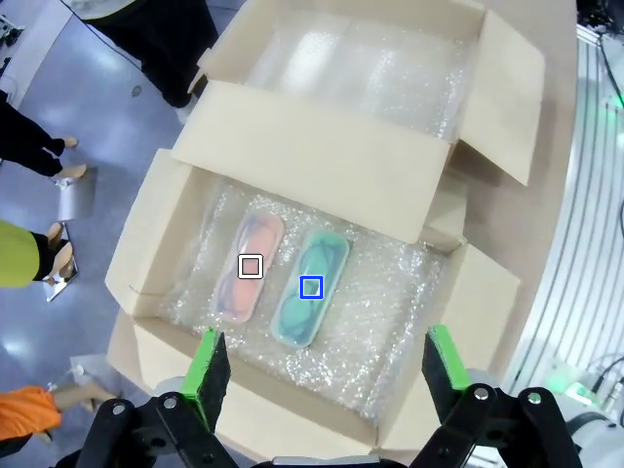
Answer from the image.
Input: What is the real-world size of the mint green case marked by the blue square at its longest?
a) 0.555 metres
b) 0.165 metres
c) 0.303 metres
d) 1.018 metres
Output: b) 0.165 metres
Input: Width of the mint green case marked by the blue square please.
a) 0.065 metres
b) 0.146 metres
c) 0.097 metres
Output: a) 0.065 metres
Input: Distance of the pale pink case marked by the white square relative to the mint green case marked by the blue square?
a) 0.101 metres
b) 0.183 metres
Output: a) 0.101 metres
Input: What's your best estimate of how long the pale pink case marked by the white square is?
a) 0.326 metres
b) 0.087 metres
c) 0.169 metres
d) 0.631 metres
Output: c) 0.169 metres
